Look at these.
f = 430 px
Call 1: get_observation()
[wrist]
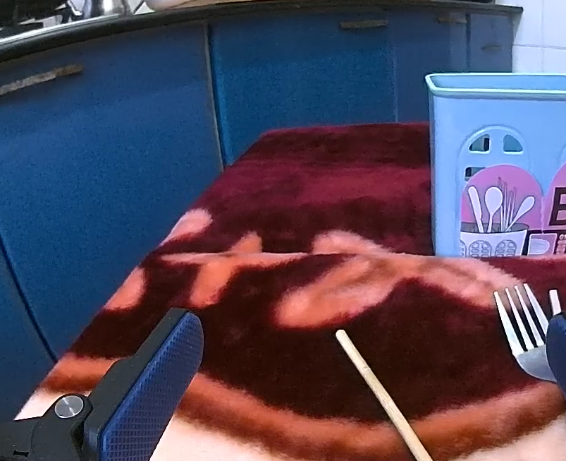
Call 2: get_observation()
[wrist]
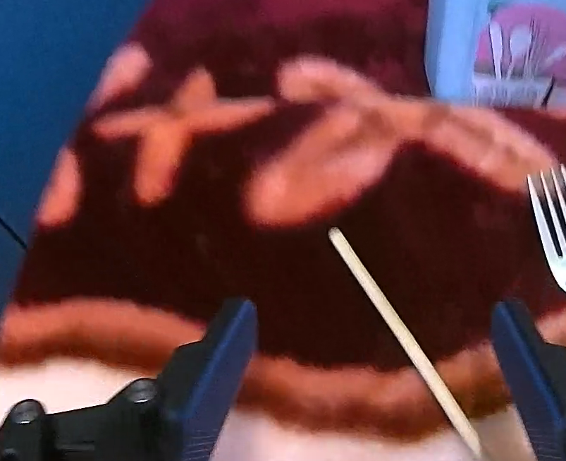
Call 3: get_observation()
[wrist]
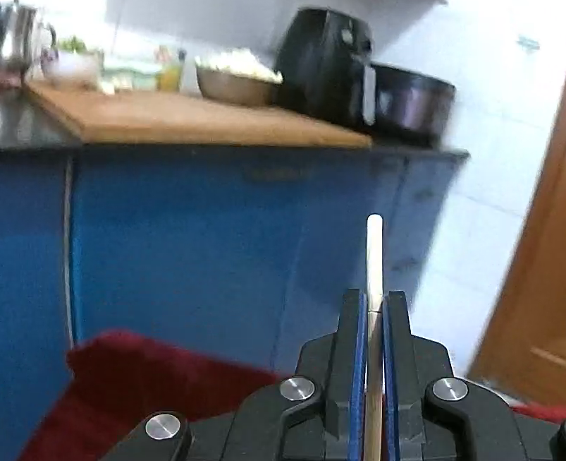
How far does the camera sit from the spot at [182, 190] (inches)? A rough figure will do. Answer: 24
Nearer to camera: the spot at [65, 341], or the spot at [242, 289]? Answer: spot at [65, 341]
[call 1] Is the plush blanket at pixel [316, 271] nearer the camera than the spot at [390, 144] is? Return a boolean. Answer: true
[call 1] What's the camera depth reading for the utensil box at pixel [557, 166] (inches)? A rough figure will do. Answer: 8
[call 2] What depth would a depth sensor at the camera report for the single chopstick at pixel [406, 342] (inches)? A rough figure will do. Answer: 5
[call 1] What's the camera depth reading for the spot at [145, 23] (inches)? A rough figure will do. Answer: 21
